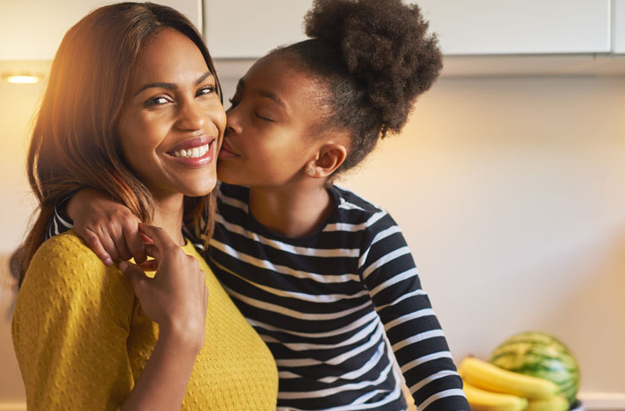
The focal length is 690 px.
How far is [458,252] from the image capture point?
160cm

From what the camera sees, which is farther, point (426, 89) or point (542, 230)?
point (542, 230)

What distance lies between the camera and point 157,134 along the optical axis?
2.78 ft

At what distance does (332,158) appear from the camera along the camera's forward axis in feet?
3.56

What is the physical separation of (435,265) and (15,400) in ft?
3.31

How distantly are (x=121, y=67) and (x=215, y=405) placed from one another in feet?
1.38

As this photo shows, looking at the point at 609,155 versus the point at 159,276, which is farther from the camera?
the point at 609,155

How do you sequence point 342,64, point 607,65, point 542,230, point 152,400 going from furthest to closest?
point 542,230
point 607,65
point 342,64
point 152,400

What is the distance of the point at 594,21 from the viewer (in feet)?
3.86

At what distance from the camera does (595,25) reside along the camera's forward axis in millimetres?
1178

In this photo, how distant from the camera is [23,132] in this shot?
61.5 inches

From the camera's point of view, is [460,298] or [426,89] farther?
[460,298]

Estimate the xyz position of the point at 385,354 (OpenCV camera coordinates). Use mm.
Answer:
(128, 262, 1217)

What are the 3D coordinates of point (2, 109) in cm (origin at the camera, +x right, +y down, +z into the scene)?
(-70, -22, 156)

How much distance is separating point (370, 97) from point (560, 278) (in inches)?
31.8

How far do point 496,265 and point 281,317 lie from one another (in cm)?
71

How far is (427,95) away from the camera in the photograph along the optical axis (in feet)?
5.13

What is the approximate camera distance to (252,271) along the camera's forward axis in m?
1.09

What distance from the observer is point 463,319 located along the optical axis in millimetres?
1603

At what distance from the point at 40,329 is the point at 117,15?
389 millimetres

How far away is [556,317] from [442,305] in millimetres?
267

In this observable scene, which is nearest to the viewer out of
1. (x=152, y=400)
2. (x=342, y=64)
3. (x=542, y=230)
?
(x=152, y=400)

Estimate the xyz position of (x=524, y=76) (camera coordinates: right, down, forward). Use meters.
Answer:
(0.48, -0.29, 1.55)
